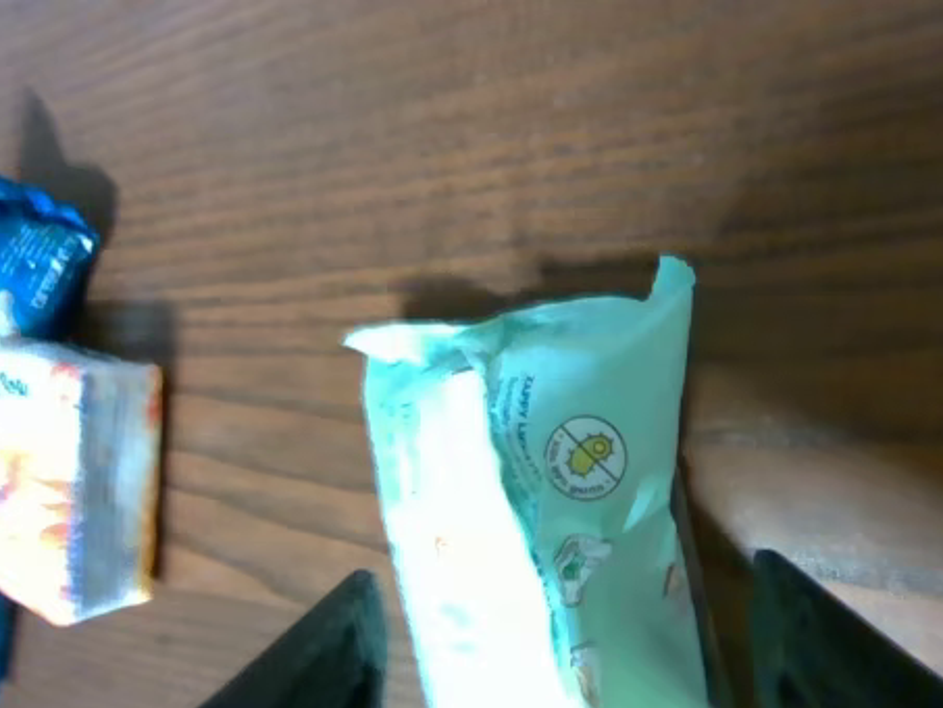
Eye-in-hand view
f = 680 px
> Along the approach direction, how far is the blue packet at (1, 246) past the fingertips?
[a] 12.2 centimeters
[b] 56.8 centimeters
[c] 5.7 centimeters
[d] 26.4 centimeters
[a]
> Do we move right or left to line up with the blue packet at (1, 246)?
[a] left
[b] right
[a]
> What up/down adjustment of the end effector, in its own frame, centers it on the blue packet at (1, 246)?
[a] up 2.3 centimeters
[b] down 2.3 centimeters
[a]
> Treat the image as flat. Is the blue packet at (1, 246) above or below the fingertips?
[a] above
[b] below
[a]
